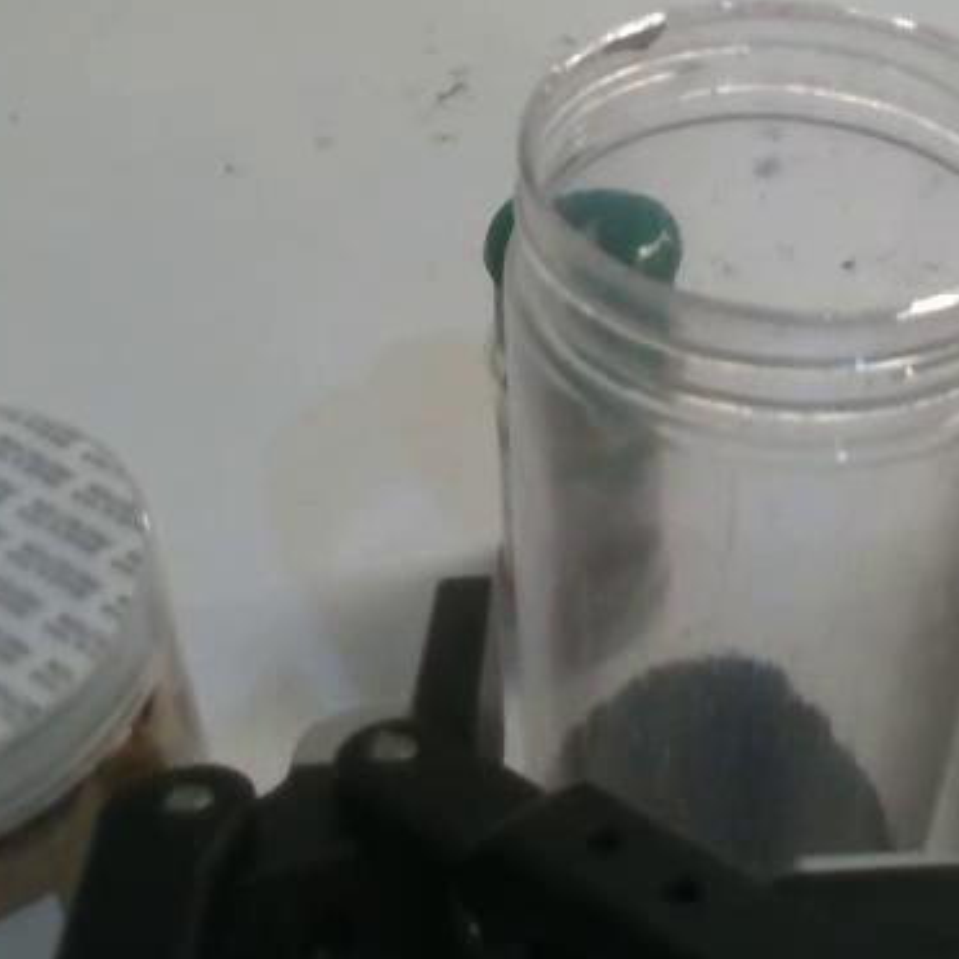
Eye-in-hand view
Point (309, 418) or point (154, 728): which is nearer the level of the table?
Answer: point (309, 418)
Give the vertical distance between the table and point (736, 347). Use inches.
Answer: 6.8 inches
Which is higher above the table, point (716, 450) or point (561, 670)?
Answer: point (716, 450)
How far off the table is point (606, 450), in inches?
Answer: 6.0 inches
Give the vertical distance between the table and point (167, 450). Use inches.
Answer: 0.0 inches
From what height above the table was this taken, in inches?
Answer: 10.8 inches
